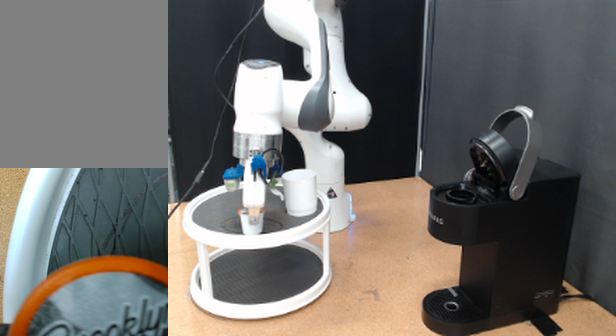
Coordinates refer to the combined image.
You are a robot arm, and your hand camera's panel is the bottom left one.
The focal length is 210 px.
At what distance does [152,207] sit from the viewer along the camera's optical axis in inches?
3.42

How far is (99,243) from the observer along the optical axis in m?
0.092

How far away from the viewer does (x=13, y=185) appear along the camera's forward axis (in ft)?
0.908

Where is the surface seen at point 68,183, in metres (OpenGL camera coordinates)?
(-0.006, 0.028, -0.089)

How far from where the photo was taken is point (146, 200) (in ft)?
0.285

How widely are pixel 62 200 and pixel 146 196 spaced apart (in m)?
0.034

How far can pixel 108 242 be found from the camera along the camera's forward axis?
91mm

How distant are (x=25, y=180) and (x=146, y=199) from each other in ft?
0.729

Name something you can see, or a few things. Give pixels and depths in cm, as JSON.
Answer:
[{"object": "dark ribbed mat", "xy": [133, 217], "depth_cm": 8.8}]

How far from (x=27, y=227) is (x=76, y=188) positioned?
0.026 metres

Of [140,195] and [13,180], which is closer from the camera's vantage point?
[140,195]

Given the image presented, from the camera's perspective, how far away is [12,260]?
0.087 m

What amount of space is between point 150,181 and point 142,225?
0.018m

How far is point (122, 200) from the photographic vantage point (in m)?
0.088

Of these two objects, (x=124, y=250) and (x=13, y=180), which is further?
(x=13, y=180)

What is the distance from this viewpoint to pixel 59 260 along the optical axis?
0.096m

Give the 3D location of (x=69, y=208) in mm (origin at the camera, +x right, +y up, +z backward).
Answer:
(-6, 19, -91)
